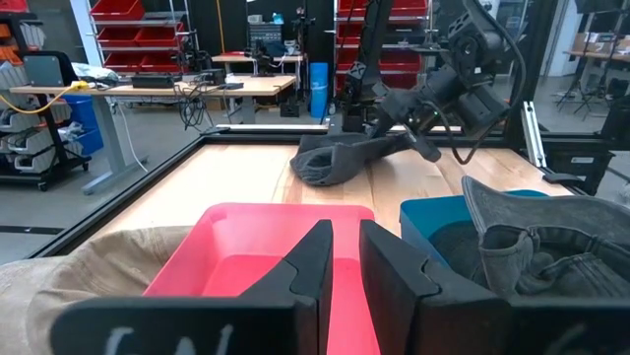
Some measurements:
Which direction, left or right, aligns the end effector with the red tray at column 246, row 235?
left
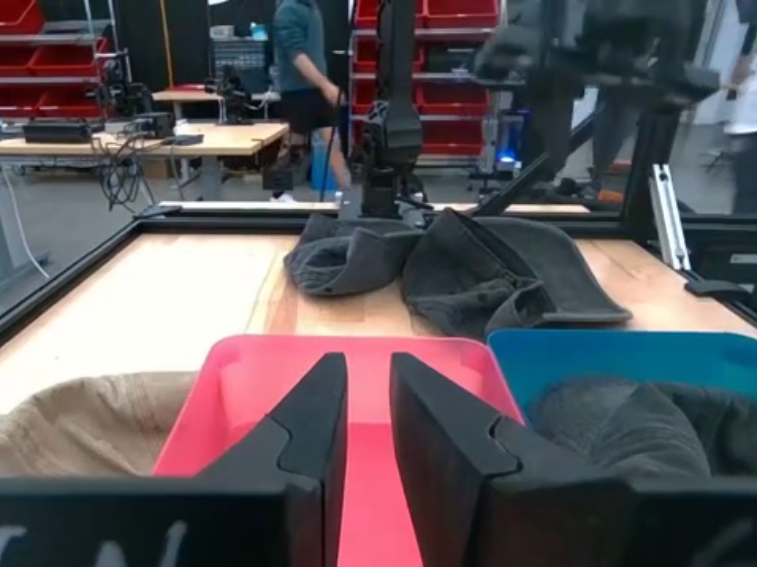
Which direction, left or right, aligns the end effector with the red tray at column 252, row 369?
left
